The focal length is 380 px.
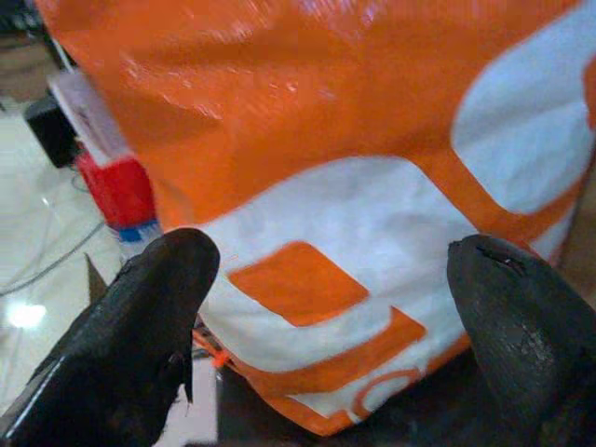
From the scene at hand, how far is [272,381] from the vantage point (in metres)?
0.258

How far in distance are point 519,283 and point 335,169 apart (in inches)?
4.45

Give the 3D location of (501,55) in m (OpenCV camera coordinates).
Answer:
(0.087, -0.073, 0.163)

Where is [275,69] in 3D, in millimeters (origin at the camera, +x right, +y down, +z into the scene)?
(-10, -63, 153)

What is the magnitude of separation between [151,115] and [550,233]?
0.874ft

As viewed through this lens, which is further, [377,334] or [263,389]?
[263,389]

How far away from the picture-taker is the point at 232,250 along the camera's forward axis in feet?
0.641

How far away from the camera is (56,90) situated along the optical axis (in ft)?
0.593

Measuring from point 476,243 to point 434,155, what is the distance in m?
0.104

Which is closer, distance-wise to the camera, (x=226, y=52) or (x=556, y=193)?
(x=226, y=52)

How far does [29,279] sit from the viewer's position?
1.153 m

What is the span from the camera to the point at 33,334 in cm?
99.2

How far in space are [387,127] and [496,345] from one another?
11.5 centimetres

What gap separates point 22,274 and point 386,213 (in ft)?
4.414

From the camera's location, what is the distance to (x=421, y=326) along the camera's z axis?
0.246 metres

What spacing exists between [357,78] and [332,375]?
18.5 cm

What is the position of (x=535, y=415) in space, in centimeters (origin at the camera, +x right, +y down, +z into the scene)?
(4.1, 3.3, 6.6)

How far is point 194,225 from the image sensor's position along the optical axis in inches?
7.62

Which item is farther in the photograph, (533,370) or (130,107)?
(130,107)

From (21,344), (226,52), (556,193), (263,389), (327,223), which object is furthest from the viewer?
(21,344)

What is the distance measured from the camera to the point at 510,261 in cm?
7.7

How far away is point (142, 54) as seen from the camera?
158 millimetres

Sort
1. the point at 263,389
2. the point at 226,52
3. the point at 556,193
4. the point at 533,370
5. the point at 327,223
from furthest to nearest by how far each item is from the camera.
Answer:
1. the point at 263,389
2. the point at 556,193
3. the point at 327,223
4. the point at 226,52
5. the point at 533,370
